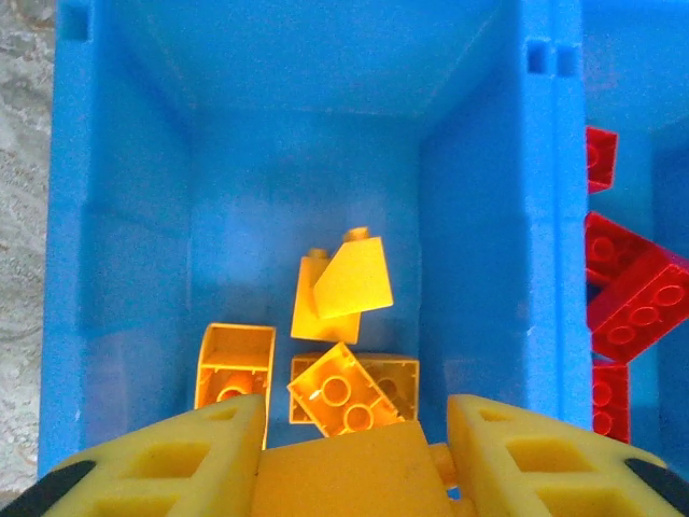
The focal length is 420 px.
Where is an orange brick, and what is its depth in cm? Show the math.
Location: (350, 479)
Endpoints: (258, 469), (440, 469)
Size in pixels = 440 - 258 = 182 px
Actual size ≈ 3.5 cm
Depth = focal length * actual size / size in pixels = 420 * 3.5 / 182 = 8.1 cm
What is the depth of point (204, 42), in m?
0.17
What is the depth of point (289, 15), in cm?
15.5
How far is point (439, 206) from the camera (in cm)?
20.9
